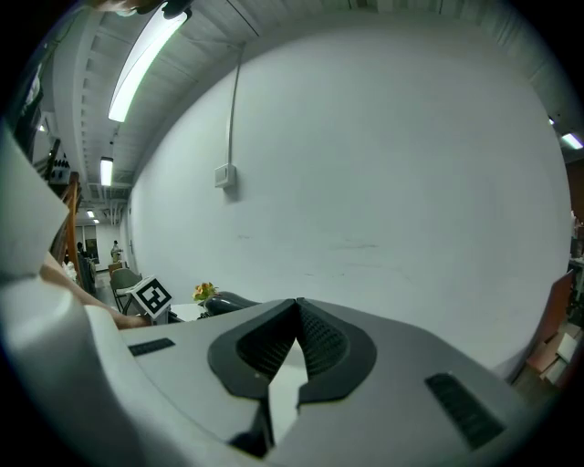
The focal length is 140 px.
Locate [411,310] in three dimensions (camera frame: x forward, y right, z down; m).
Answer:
(0.308, 0.355, 0.239)

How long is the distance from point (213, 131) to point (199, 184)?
11.72 inches

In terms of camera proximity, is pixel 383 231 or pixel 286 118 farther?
pixel 286 118

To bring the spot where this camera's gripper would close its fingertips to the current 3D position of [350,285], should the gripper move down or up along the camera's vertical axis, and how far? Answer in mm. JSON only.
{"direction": "down", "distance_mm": 107}

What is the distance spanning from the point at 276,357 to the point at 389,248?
376 millimetres

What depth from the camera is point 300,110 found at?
39.9 centimetres

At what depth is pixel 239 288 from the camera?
0.554 m

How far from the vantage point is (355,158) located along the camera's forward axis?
351mm

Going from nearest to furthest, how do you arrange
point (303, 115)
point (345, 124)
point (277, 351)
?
point (277, 351)
point (345, 124)
point (303, 115)

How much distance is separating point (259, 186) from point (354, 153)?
1.090 feet

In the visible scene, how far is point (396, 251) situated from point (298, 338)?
0.362m

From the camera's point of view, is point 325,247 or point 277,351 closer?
point 277,351

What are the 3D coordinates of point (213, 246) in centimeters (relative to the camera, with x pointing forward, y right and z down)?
(60.3, -37.9, 7.2)

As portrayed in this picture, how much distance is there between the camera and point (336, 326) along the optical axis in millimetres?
67

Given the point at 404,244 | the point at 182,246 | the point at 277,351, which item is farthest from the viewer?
the point at 182,246

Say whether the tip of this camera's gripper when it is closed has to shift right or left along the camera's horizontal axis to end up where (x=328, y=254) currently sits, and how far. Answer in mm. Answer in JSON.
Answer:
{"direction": "right", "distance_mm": 112}

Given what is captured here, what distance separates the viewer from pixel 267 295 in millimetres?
497

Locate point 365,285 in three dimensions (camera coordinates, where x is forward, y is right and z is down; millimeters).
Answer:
(363, 210, 159)

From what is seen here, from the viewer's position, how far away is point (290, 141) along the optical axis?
42.3 centimetres

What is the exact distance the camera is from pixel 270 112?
0.445 metres

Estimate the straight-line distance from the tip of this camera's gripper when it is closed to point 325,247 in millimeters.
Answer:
315

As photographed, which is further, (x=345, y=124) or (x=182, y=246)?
(x=182, y=246)

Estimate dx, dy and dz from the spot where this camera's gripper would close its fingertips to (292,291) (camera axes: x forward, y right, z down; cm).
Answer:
(35.0, 0.3, 15.5)

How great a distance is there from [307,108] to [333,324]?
0.581 metres

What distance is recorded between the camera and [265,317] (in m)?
0.079

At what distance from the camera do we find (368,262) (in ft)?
1.175

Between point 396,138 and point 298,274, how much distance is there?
0.515m
